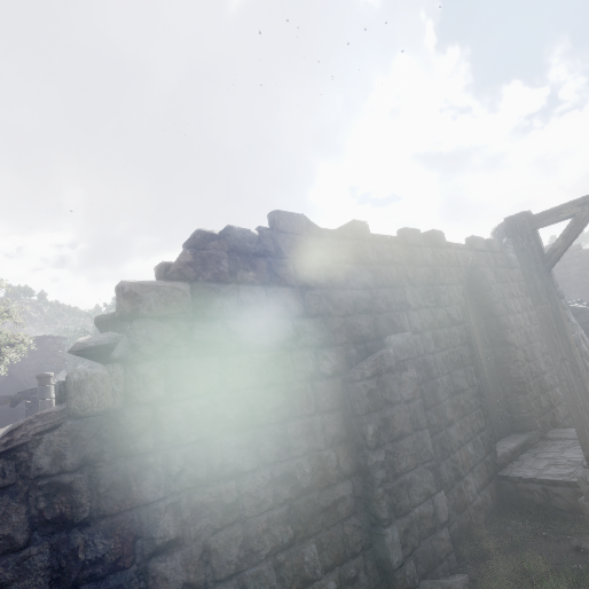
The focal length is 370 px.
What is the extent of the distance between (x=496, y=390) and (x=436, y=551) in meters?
4.66

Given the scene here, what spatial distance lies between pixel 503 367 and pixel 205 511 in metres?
7.92

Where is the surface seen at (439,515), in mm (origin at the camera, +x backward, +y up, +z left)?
(-5243, -3086, -2023)

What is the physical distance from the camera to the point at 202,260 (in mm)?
4248

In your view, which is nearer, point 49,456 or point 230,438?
point 49,456

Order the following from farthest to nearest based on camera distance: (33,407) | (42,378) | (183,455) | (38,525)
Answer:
1. (33,407)
2. (42,378)
3. (183,455)
4. (38,525)

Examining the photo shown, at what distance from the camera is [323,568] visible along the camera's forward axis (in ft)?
13.6

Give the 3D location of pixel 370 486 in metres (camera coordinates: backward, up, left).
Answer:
(-4.74, -2.44, -0.96)

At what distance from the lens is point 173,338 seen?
376 cm

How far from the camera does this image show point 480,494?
6545 mm

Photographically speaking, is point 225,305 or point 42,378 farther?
point 42,378

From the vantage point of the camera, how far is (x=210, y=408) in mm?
3816

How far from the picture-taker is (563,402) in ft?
32.5

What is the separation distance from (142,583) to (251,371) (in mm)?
2031

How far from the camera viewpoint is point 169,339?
12.2ft

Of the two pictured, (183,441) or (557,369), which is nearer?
(183,441)

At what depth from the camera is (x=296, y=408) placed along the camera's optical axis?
4487mm

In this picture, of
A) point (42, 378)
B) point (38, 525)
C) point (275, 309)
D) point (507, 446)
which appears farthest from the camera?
point (42, 378)

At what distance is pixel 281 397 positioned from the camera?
439 centimetres

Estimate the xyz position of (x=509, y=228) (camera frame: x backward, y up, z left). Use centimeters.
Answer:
(-544, 98, -318)

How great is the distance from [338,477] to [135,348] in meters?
2.92

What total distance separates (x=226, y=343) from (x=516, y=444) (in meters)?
7.17

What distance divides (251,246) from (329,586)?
3.99m
